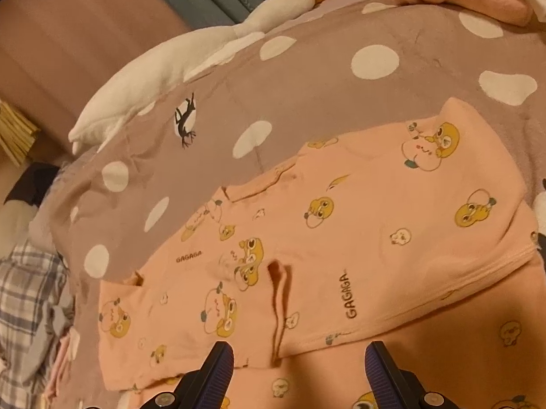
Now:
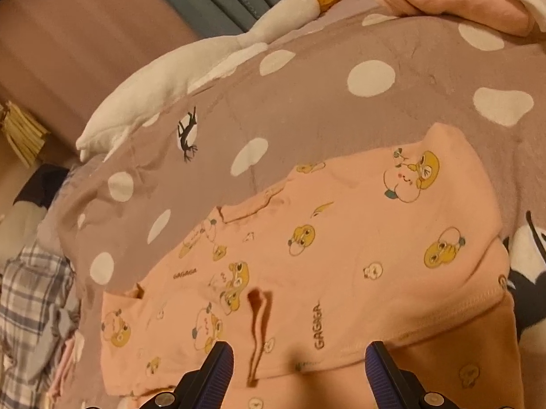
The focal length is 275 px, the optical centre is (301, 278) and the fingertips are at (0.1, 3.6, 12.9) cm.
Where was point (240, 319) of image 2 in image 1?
[258, 295]
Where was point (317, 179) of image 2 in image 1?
[331, 153]
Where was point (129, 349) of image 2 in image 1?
[130, 340]
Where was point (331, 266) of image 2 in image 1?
[355, 235]
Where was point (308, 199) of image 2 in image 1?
[322, 173]
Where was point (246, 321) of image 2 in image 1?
[266, 296]
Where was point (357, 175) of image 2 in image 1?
[373, 149]
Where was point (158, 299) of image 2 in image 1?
[160, 285]
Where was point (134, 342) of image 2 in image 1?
[135, 331]
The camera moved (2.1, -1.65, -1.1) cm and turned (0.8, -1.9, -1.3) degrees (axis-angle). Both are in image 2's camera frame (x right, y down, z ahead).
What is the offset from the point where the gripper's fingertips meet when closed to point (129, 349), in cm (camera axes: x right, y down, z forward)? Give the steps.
Same point in image 1: (130, 340)
Lens distortion: too large to triangulate
Depth ~ 26.7 cm
Right of the camera ~ -20.0 cm
Down from the camera ~ 8.3 cm
Offset = (right, down, depth) - fingertips = (-20.0, 8.3, 26.7) - (0.1, 3.6, 12.9) = (-20.1, 4.7, 13.8) cm
Is that point where the fingertips would close? no
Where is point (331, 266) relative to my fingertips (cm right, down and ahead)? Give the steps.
Same point in image 1: (355, 235)
Lens distortion: small
Without the rotation = (355, 235) rotated by (-0.8, 1.9, 1.3) degrees = (365, 240)
Disparity in x = 365 - 331 = 34 px
Pixels from centre = 365 - 301 = 64 px
Depth = (focal length * move right - pixels from centre * move ahead) / disparity = (275 * 2.1 - 64 * (-1.1)) / 34 = (577.5 - (-70.4)) / 34 = 647.9 / 34 = 19.1 cm
Right of the camera = (x - centre x) * depth / focal length = (331 - 301) * 19.1 / 275 = 2.1 cm
Down from the camera = (y - centre y) * depth / focal length = (266 - 278) * 19.1 / 275 = -0.8 cm
Offset = (right, down, depth) - fingertips = (2.1, -0.8, 19.1) - (0.1, 3.6, 12.9) = (2.0, -4.4, 6.2) cm
Is that point where the fingertips would close? no
